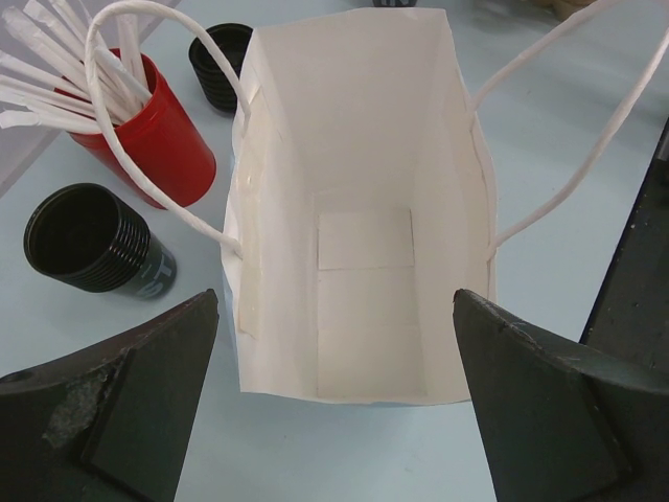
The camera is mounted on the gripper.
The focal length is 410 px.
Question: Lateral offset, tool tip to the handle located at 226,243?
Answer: Left: 0.051 m

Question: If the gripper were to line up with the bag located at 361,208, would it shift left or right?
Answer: Right

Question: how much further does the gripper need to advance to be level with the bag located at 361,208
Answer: 0.268 m

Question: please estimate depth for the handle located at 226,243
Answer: 0.195 m

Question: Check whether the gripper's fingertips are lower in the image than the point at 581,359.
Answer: No

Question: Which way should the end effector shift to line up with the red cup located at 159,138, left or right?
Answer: Left

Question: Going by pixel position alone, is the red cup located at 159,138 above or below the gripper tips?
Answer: Above

